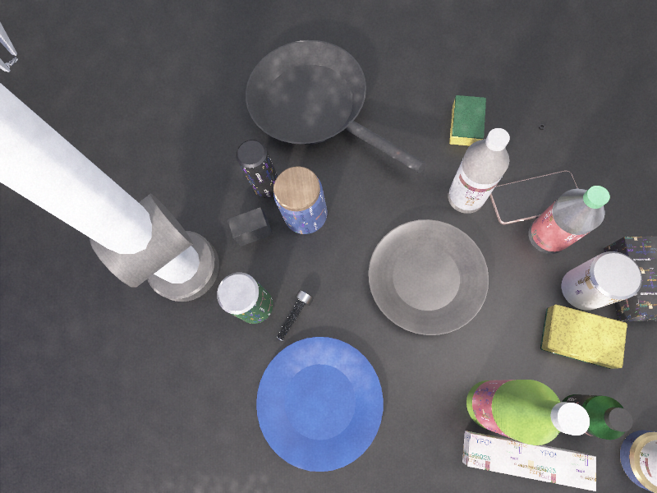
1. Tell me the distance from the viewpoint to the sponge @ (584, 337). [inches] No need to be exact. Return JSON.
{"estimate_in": 28}
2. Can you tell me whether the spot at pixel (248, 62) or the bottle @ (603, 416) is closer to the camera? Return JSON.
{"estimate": "bottle @ (603, 416)"}
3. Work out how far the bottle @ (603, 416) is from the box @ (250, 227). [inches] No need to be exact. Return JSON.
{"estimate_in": 24}
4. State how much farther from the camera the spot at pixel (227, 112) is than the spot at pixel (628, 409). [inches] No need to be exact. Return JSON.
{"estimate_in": 9}
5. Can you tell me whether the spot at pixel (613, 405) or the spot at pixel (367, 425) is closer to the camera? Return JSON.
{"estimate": "spot at pixel (613, 405)"}
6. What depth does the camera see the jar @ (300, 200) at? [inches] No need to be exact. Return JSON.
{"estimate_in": 28}
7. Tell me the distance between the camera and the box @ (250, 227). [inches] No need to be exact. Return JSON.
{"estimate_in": 31}
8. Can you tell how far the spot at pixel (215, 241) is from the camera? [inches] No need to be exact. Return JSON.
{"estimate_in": 33}
